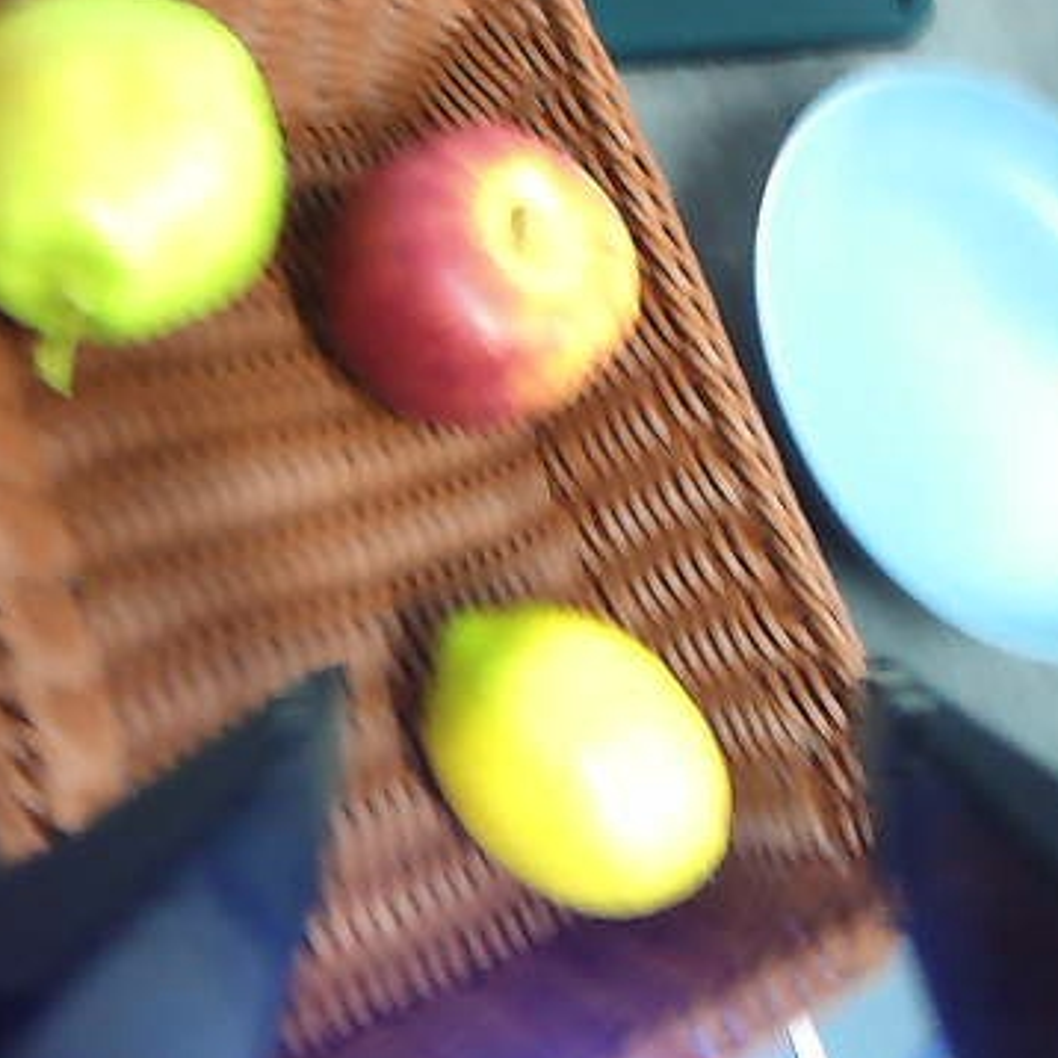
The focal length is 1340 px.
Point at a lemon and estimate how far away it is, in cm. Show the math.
Position in the image: (574, 760)
Edges: (459, 608), (682, 899)
Apparent span = sqrt((682 - 459)**2 + (899 - 608)**2) = 367 px
Actual span ~ 8.1 cm
Depth = focal length * actual span / apparent span = 1340 * 8.1 / 367 = 29.6 cm
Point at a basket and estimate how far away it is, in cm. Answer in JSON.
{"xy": [169, 586], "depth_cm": 31.2}
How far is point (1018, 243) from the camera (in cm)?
53.3
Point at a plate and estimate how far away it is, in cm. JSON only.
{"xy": [1000, 362], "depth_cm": 50.3}
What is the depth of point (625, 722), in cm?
29.1
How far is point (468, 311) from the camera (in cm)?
30.5
